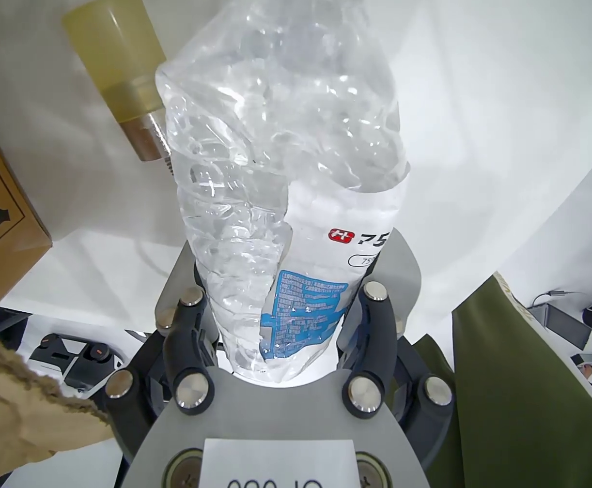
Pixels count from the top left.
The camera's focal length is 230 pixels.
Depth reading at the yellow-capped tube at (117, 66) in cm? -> 6.5
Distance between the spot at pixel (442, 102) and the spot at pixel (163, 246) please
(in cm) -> 15.5
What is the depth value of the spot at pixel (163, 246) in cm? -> 13.6
